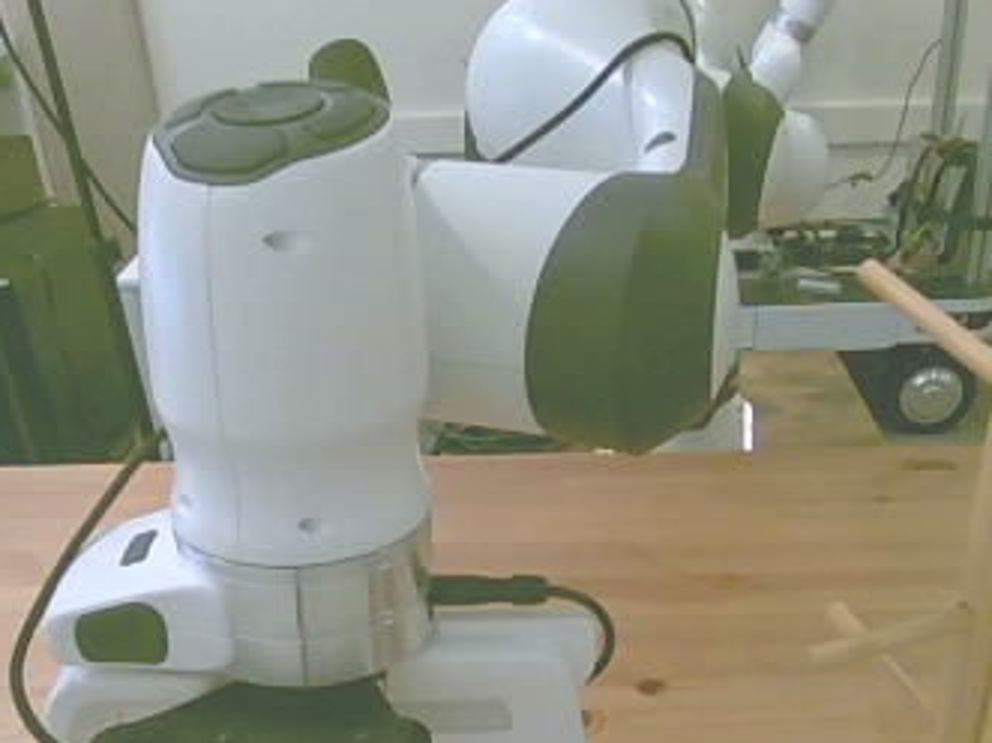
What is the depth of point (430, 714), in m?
0.423
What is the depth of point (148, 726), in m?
0.420
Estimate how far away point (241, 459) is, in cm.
34.5
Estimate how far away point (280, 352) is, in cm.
32.6
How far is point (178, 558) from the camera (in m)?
0.382
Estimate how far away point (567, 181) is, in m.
0.396
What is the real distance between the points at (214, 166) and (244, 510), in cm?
10.1
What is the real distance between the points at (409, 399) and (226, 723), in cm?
14.6
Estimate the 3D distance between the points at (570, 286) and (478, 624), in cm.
12.5
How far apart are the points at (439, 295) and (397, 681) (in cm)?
13.6
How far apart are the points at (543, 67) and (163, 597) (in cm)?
32.7
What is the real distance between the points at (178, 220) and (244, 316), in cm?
3.1
